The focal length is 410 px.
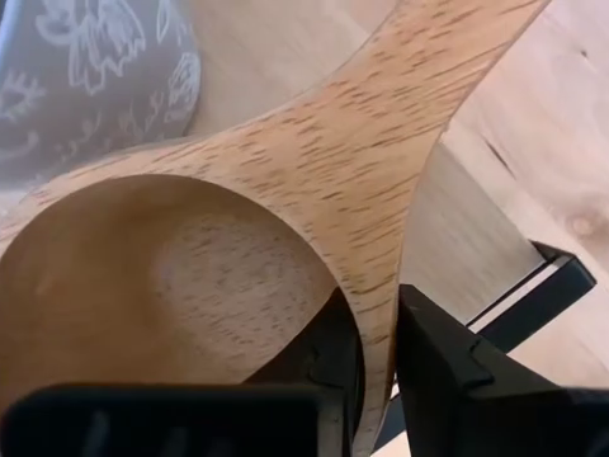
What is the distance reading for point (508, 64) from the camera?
0.278 m

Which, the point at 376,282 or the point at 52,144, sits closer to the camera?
the point at 376,282

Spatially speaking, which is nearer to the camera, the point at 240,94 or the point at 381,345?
the point at 381,345

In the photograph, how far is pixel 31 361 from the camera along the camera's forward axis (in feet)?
0.342

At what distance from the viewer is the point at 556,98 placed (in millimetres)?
273

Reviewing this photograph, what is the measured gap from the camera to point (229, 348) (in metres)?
0.134

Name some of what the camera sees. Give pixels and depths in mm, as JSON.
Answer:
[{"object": "brown wooden cup", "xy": [202, 272], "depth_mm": 128}]

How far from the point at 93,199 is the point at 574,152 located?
0.299m

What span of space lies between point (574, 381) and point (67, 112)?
0.340m

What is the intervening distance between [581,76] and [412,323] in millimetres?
284

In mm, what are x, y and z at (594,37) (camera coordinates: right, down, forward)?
(199, -132, 266)

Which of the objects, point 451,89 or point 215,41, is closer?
point 451,89

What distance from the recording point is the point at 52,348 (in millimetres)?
109

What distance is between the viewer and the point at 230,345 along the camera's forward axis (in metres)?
0.134

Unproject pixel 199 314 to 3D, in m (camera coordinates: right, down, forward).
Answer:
(-0.033, 0.027, 0.132)

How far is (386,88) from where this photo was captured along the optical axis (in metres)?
0.084

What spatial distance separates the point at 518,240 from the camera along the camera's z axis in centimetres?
15.0
